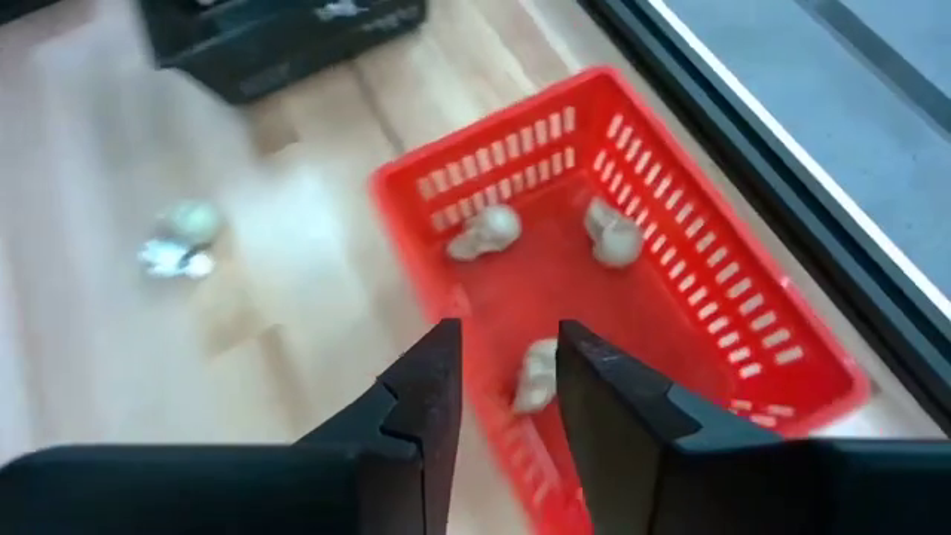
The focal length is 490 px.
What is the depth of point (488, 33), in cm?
28.7
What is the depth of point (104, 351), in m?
0.24
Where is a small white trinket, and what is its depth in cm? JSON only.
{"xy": [494, 229], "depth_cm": 21.8}
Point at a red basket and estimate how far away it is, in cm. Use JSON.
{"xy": [702, 309], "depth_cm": 20.3}
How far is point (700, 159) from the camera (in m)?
0.24
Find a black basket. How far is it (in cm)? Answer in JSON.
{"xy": [248, 45], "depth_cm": 24.9}
